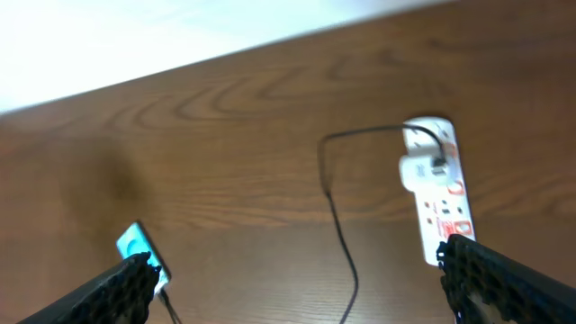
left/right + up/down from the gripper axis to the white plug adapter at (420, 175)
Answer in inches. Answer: 7.0 inches to the right, 4.3 inches down
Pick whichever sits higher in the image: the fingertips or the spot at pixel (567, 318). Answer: the fingertips
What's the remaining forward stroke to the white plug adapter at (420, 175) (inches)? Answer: 10.8 inches
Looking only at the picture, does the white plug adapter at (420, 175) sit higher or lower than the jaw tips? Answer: higher
